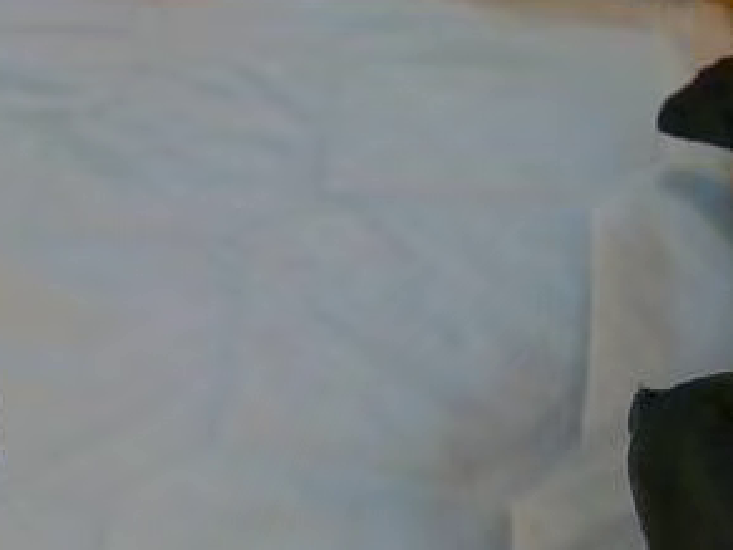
> In this image, which is closer: point (x=658, y=342) or point (x=661, y=23)?
[A] point (x=661, y=23)
[B] point (x=658, y=342)
B
> From the camera, how far is point (x=681, y=327)?
[A] 14.4 inches
[B] 6.8 inches
A
> Give the depth of point (x=31, y=317) relative to the camera.
[A] 54.7 inches
[B] 7.5 inches
[C] 28.2 inches
[D] 14.5 inches
D
> If I drew a straight line from point (x=661, y=23) to point (x=681, y=327), how long would it be?
[A] 2.6 inches
[B] 5.4 inches
B
> What's the distance from my viewpoint to point (x=181, y=139)?
[A] 11.2 inches
[B] 7.4 inches
[C] 16.9 inches
C
> the depth at point (x=392, y=229)?
[A] 15.1 inches
[B] 32.0 inches
[C] 7.1 inches
A
> Estimate the distance that separates point (x=181, y=139) and point (x=658, y=342).
[A] 8.0 inches
[B] 17.4 inches
A
> How far does point (x=425, y=84) lie from the point of view of this shot?
[A] 36.0 inches
[B] 17.1 inches
[C] 75.9 inches
B
